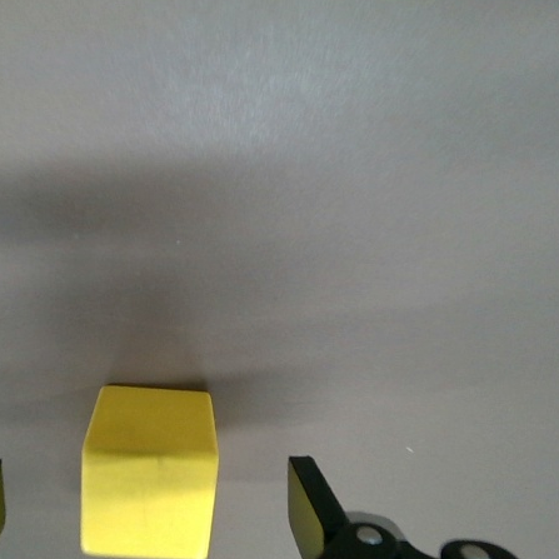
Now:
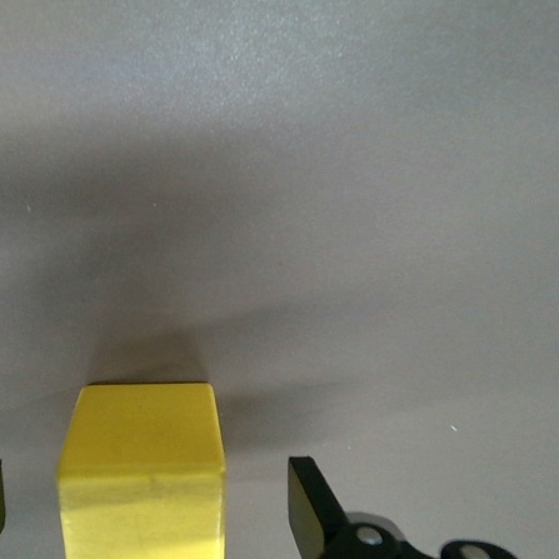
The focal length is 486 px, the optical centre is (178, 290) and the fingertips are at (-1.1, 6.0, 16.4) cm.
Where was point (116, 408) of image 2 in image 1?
[131, 405]
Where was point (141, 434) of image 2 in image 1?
[152, 427]
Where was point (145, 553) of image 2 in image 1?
[147, 524]
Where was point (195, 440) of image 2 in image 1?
[196, 435]
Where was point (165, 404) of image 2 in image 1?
[172, 405]
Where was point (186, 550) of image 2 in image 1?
[181, 524]
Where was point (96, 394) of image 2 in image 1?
[114, 393]
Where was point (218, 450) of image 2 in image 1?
[214, 444]
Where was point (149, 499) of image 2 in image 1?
[155, 478]
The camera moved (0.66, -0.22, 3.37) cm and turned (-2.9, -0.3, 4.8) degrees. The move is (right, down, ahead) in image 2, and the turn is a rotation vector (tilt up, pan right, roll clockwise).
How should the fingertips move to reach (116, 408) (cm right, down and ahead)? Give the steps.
In image 1: (131, 405)
Lens distortion: small
Without the rotation = (131, 405) rotated by (2.9, 0.3, -4.8) degrees = (143, 383)
Shift in x = 143 - 116 = 27 px
Pixels from centre = 143 - 178 = -35 px
Depth = (focal length × move right - pixels from centre × move ahead) / shift = (486 × 0.66 - (-35) × 3.37) / 27 = (320.76 - (-117.95)) / 27 = 438.71 / 27 = 16.2 cm
Right of the camera = (x - centre x) × depth / focal length = (116 - 178) × 16.2 / 486 = -2.1 cm
Down from the camera = (y - centre y) × depth / focal length = (408 - 290) × 16.2 / 486 = 3.9 cm
From the fingertips = (right, down, depth) - fingertips = (-2.1, 3.9, 16.2) - (-1.1, 6.0, 16.4) = (-1.0, -2.1, -0.2) cm
Between the fingers? no
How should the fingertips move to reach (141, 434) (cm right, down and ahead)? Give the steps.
In image 1: (152, 427)
Lens distortion: small
Without the rotation = (152, 427) rotated by (2.9, 0.3, -4.8) degrees = (165, 402)
Shift in y = 402 - 434 = -32 px
Pixels from centre = 402 - 290 = 112 px
Depth = (focal length × move down - pixels from centre × move ahead) / shift = (486 × (-0.22) - 112 × 3.37) / (-32) = (-106.92 - 377.44) / (-32) = -484.36 / (-32) = 15.1 cm
Right of the camera = (x - centre x) × depth / focal length = (141 - 178) × 15.1 / 486 = -1.1 cm
Down from the camera = (y - centre y) × depth / focal length = (434 - 290) × 15.1 / 486 = 4.5 cm
From the fingertips = (right, down, depth) - fingertips = (-1.1, 4.5, 15.1) - (-1.1, 6.0, 16.4) = (0.0, -1.5, -1.3) cm
Between the fingers? maybe
